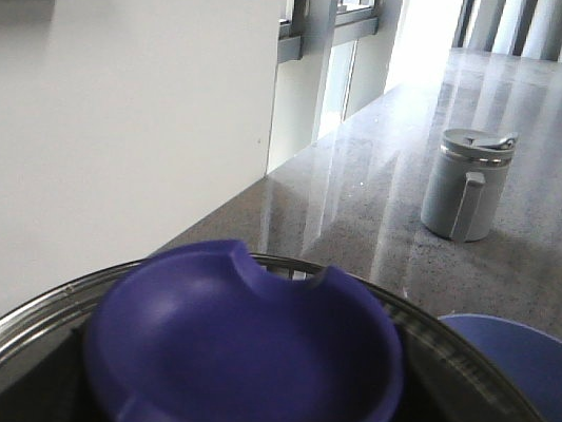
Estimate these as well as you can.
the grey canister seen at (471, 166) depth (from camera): 60.5 cm.
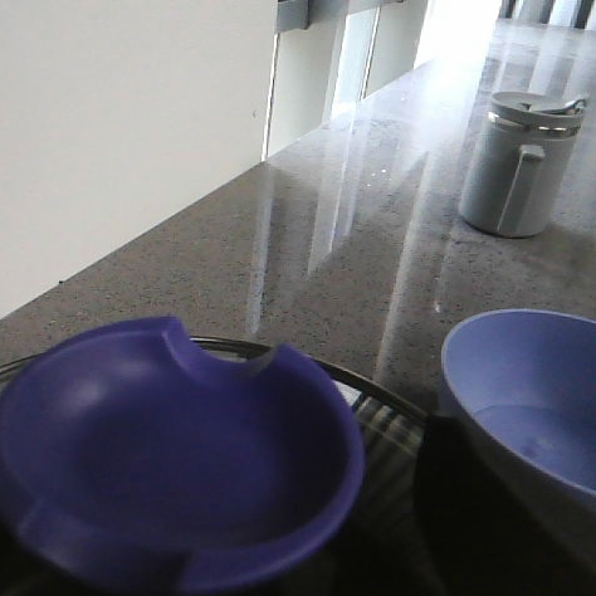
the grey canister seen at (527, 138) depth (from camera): 56.0 cm.
